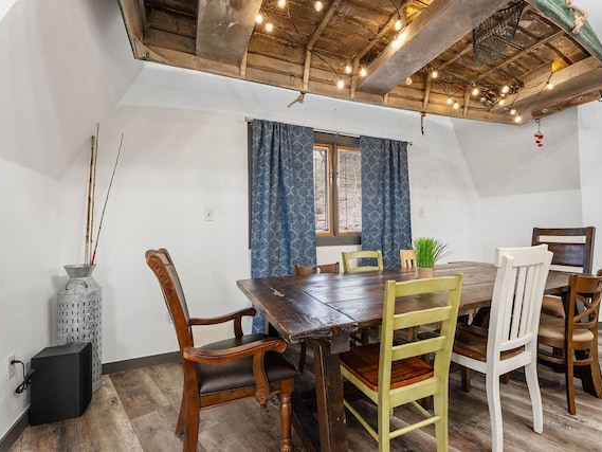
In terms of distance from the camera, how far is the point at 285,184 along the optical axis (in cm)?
305

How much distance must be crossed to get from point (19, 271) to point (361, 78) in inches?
115

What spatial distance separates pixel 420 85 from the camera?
3128mm

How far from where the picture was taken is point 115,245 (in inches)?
99.2

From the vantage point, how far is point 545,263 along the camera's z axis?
1584mm

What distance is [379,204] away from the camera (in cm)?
356

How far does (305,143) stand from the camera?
3.17 m

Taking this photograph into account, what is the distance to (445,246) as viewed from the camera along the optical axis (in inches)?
159

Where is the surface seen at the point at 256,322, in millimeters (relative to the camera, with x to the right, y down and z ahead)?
(-432, 949, 2901)

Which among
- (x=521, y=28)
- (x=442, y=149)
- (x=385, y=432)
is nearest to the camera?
(x=385, y=432)

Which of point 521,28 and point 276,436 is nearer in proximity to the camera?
point 276,436

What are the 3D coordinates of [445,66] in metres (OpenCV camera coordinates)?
(1.44, -1.58, 2.85)

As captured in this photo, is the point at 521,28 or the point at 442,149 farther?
the point at 442,149

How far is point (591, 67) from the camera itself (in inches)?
97.3

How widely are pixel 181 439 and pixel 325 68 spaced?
119 inches

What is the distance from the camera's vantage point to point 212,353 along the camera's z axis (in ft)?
4.19

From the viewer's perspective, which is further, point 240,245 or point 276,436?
point 240,245

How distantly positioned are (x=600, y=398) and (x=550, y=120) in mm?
2949

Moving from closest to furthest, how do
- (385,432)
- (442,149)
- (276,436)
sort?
1. (385,432)
2. (276,436)
3. (442,149)

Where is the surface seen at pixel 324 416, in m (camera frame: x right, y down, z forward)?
(0.10, 0.81, 1.24)

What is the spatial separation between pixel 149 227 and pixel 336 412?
2172 millimetres

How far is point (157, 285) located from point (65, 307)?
2.21 feet

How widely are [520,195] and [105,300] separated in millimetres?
4989
